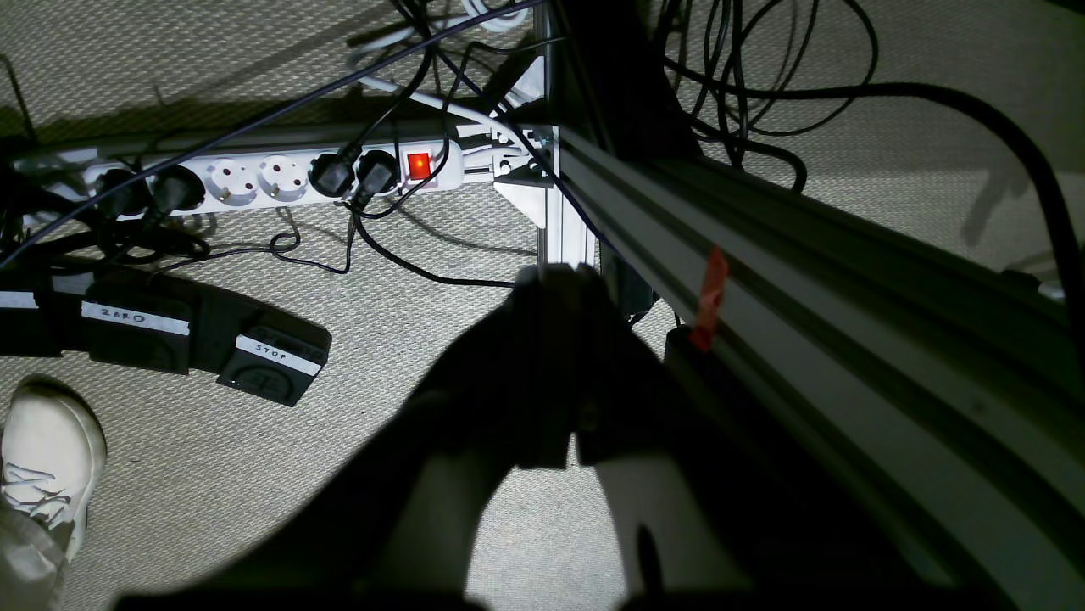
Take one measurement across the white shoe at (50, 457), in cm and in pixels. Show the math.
Real size ~ 16.5 cm
Edge pixels: (33, 518), (69, 393)
Size in the image = sqrt((69 - 33)**2 + (518 - 393)**2) = 130 px
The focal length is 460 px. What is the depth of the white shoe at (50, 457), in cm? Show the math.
Depth = focal length * real size / size in the image = 460 * 16.5 / 130 = 58.4 cm
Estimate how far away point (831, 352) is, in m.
0.152
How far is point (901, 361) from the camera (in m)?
0.130
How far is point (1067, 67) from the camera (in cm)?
70.8
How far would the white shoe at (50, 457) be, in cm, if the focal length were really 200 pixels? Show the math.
Depth = focal length * real size / size in the image = 200 * 16.5 / 130 = 25.4 cm
